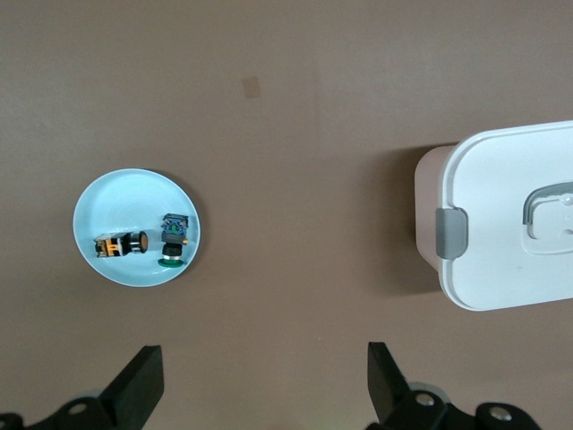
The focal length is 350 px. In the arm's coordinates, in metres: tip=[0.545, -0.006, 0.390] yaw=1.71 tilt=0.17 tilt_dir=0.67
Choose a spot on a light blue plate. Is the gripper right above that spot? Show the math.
Light blue plate: pixel (128, 199)
Spot straight below the gripper: (260, 200)
Offset right in the image ≈ -0.200 m
Offset up in the image ≈ 0.010 m
Image right, in the arm's axes = (cos(yaw), sin(yaw)) = (cos(1.71), sin(1.71)) = (-0.139, 0.990)
Image up, in the arm's axes = (-sin(yaw), cos(yaw)) = (-0.990, -0.139)
Move = offset right × image right + offset up × image up = -0.200 × (-0.139, 0.990) + 0.010 × (-0.990, -0.139) = (0.018, -0.199) m
Target = tip + move = (0.545, -0.006) + (0.018, -0.199) = (0.563, -0.205) m
Length of the move = √(0.018² + (-0.199)²) = 0.200 m
Lined up (within 0.02 m)? 0.200 ≥ 0.02, so no
